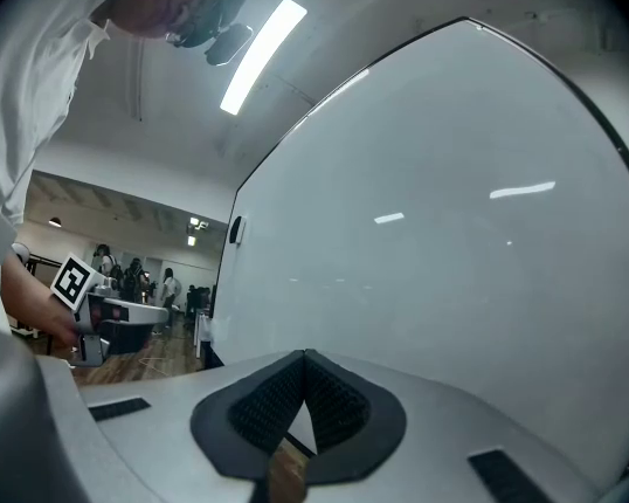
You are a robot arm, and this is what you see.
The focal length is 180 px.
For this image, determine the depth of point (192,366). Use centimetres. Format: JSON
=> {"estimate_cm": 209.6}
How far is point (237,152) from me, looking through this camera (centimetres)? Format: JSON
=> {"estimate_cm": 254.7}
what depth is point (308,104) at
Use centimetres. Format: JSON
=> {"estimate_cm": 184.0}
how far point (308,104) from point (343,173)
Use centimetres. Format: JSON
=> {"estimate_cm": 222.4}
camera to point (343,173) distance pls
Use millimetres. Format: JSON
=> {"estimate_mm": 348}
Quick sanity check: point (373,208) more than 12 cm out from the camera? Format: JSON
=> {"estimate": true}
